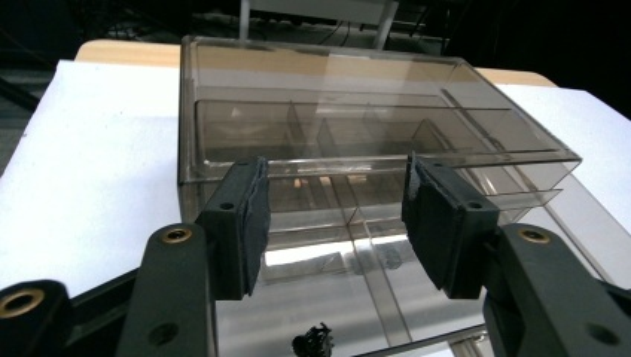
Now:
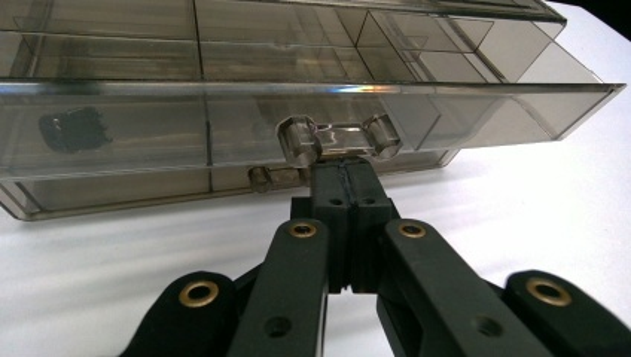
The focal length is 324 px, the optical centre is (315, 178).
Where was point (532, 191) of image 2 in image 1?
hidden
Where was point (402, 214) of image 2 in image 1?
hidden
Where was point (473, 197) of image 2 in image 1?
hidden
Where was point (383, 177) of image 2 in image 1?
hidden
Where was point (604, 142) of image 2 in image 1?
[619, 222]
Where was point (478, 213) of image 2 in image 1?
hidden
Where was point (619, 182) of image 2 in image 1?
out of view
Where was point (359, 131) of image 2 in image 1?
hidden
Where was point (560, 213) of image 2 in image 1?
hidden
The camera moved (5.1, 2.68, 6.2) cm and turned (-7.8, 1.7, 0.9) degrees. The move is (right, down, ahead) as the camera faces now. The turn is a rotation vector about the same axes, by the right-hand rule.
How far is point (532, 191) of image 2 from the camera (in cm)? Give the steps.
Match in image 1: hidden, so can't triangulate
Depth ≈ 22.6 cm
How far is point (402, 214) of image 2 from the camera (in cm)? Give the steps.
Match in image 1: hidden, so can't triangulate
Depth ≈ 18.7 cm
